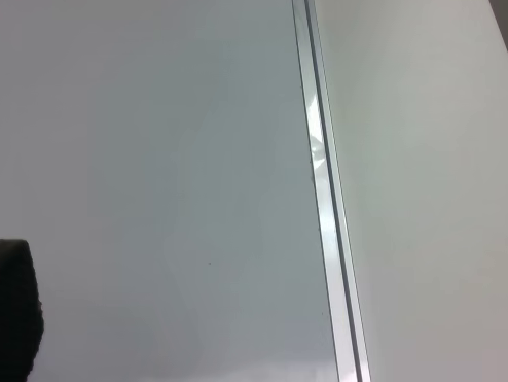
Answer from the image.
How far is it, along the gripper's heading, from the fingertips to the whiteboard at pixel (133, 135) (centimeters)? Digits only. 30.9
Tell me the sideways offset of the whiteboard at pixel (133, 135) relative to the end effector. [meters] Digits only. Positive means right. -0.101
